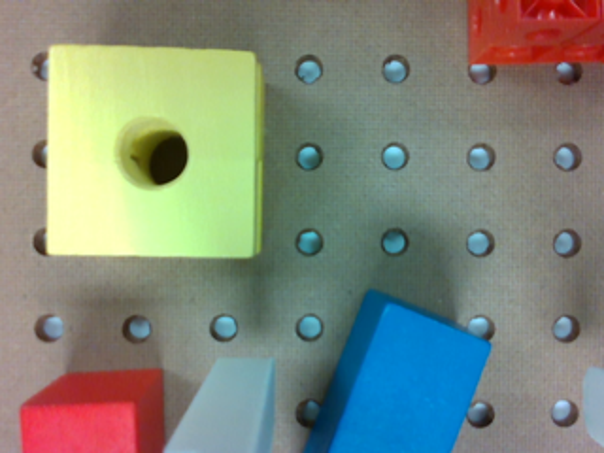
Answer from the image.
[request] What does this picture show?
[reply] It shows yellow, red and blue blocks and a red plastic piece on a tan pegboard, with what look like pale gripper fingers at the edges.
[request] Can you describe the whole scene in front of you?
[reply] I'm looking down at a tan board with rows of evenly spaced round holes. A yellow block with a hole in it is at the upper left, a red block is at the lower left, a blue block sits at an angle near the bottom, and a red plastic object is partly visible at the top right. Pale grey parts that look like my gripper's fingers show at the bottom and right edges.
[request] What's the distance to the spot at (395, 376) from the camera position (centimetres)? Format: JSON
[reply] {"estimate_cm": 14.2}
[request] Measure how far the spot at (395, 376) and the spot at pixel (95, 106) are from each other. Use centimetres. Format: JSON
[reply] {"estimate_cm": 9.7}
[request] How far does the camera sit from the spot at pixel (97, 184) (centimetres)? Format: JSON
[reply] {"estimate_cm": 13.9}
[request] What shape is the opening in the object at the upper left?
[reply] Round, like a circle.
